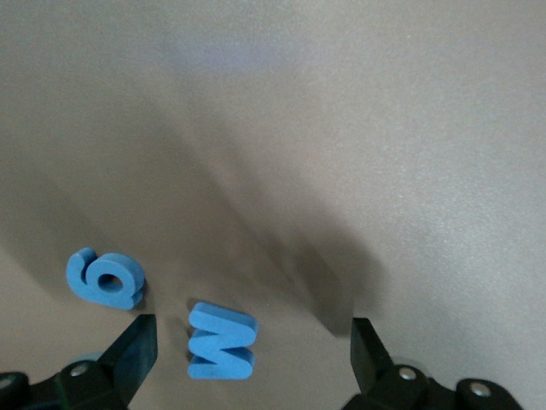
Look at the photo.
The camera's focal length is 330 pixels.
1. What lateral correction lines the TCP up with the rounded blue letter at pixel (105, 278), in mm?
Probably 69 millimetres to the left.
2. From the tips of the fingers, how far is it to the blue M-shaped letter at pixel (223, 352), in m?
0.018 metres away.
